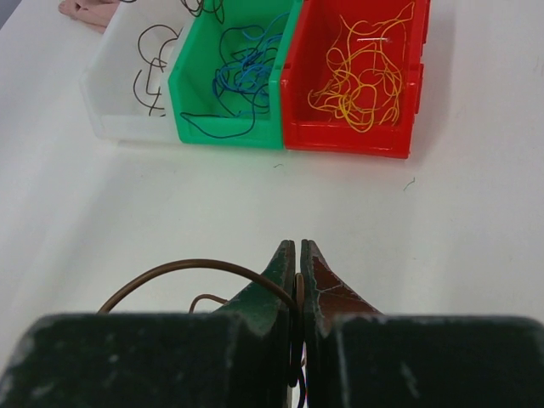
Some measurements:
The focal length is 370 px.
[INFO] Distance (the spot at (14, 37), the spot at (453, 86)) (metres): 0.710
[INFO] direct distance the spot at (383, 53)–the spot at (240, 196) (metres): 0.223
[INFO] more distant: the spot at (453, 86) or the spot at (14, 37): spot at (14, 37)
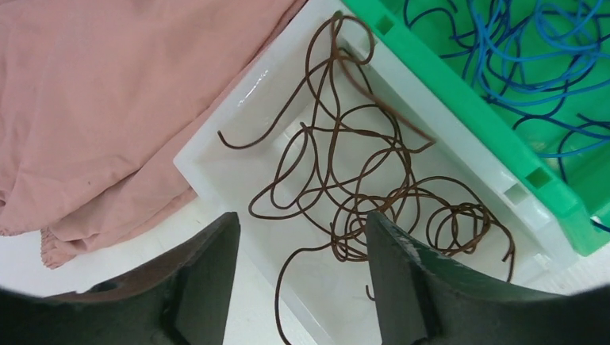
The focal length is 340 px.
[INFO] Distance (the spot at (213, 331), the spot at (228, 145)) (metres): 0.103
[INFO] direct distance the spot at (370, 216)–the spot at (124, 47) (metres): 0.225
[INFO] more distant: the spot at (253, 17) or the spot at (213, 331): spot at (253, 17)
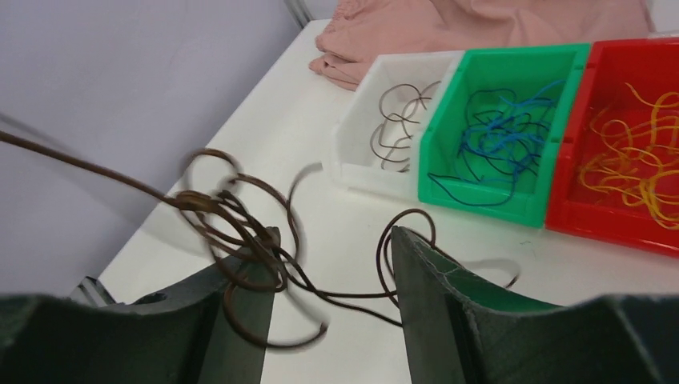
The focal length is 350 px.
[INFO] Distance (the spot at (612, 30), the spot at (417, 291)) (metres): 0.445
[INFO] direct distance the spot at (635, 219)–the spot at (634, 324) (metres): 0.298
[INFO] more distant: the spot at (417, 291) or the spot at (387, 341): spot at (387, 341)
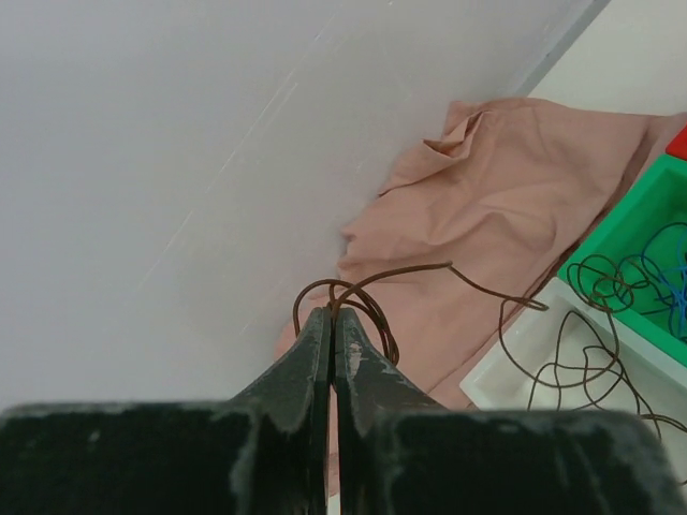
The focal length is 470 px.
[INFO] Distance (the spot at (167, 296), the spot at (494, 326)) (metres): 0.348
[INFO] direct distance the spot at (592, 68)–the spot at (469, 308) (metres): 0.294
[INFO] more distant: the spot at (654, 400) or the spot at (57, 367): spot at (57, 367)
